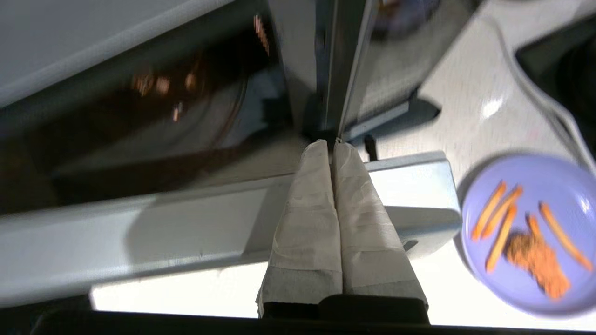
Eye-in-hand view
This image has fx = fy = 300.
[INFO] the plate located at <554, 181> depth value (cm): 34.9
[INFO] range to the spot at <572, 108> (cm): 35.6
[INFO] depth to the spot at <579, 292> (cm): 33.3
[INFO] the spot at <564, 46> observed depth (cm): 35.8
